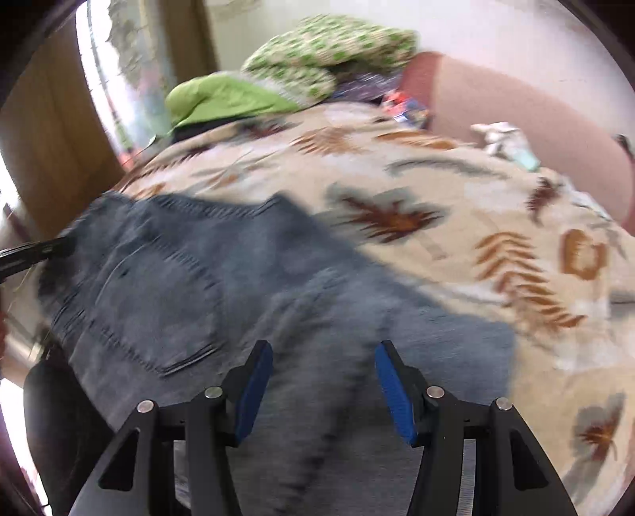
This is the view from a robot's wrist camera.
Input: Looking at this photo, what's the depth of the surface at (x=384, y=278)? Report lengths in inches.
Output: approx. 7.5 in
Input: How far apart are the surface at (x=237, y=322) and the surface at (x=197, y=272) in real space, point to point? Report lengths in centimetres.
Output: approx. 6.2 cm
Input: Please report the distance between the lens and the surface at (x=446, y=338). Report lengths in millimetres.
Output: approx. 141 mm
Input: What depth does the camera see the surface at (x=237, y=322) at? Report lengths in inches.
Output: approx. 6.9 in
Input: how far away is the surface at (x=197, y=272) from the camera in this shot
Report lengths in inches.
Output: approx. 7.7 in
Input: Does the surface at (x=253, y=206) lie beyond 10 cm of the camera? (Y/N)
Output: Y
